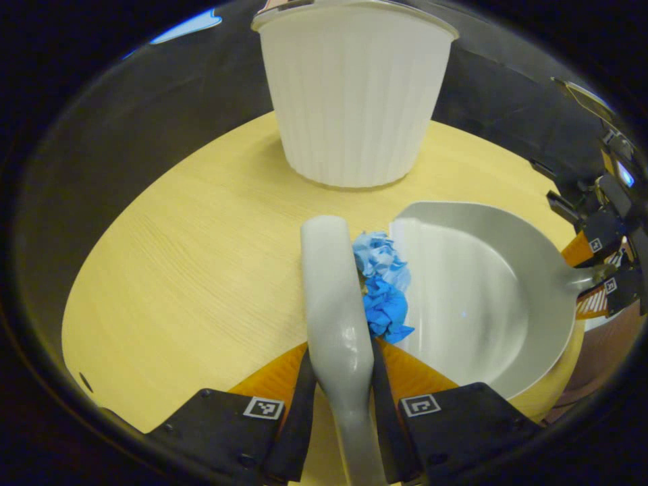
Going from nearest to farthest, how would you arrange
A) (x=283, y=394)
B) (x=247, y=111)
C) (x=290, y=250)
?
(x=283, y=394)
(x=290, y=250)
(x=247, y=111)

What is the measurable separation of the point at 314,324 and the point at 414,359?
6.6 cm

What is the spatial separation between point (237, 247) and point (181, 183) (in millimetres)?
189

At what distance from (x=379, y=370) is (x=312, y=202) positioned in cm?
19.6

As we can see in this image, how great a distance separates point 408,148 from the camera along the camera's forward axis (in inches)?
8.19

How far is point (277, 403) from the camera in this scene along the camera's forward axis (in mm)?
66

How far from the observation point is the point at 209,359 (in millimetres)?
141

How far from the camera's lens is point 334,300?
12.4 centimetres

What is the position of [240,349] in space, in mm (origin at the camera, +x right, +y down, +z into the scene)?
(-70, 99, 148)

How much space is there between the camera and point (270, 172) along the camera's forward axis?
0.885ft

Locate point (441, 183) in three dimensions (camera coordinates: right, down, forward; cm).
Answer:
(16.0, -9.4, 25.4)

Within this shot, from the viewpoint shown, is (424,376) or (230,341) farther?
(230,341)

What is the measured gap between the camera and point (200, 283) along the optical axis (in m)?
0.18

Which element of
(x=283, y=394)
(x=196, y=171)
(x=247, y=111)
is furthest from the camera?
(x=247, y=111)

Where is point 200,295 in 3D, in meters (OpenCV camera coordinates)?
(-0.117, 0.056, 0.174)

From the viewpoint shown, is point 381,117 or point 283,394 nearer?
point 283,394

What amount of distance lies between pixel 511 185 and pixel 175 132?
631 mm

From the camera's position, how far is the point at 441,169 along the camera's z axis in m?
0.27

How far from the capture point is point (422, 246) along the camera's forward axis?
0.667 feet

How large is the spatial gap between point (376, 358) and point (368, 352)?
1.1cm

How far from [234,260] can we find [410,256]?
169mm

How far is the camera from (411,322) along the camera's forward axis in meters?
0.16

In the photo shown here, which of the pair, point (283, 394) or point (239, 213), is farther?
point (239, 213)
